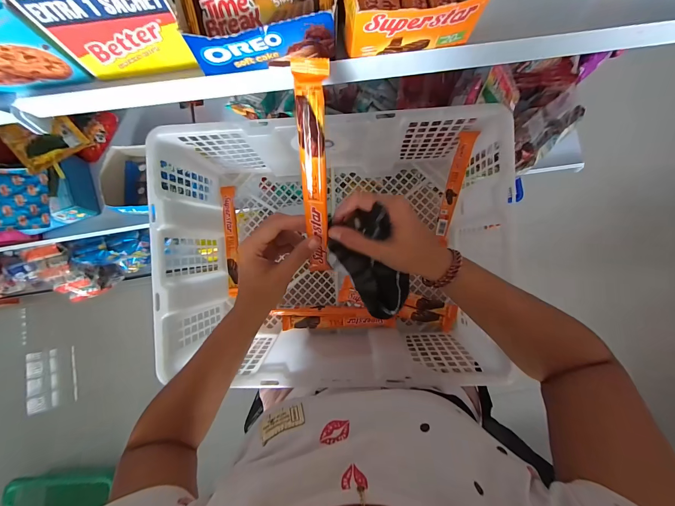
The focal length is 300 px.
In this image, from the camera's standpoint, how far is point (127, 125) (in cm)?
67.1

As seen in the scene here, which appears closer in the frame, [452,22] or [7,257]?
[452,22]

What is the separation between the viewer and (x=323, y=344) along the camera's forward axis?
1.630ft

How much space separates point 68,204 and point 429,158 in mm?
699

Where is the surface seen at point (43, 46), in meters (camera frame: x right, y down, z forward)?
(-0.228, -0.160, 0.234)

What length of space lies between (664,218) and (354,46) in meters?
1.744

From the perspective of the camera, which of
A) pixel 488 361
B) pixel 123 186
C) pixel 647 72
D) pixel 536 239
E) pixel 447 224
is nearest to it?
pixel 488 361

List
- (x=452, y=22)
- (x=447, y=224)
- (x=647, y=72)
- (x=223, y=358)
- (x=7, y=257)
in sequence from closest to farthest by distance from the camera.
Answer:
(x=452, y=22), (x=223, y=358), (x=447, y=224), (x=7, y=257), (x=647, y=72)

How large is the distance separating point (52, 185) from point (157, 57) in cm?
53.0

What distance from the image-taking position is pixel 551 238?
1.860 m

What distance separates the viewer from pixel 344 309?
543 mm

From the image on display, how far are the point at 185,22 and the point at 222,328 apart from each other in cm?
28.5

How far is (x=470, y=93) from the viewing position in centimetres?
50.2

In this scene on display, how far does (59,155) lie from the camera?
0.606 meters

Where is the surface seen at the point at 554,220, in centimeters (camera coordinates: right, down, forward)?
(132.3, -19.8, 184.1)

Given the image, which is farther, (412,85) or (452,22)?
(412,85)

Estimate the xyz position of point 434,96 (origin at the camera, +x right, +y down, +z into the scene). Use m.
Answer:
(0.180, -0.289, 0.557)

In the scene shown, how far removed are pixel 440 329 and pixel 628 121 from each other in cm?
152.9

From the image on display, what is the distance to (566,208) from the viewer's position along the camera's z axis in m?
1.748

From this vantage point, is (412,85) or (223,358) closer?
(223,358)

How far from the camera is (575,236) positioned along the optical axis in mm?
1736

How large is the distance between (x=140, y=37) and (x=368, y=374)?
422 mm

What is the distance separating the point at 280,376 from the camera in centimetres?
40.2
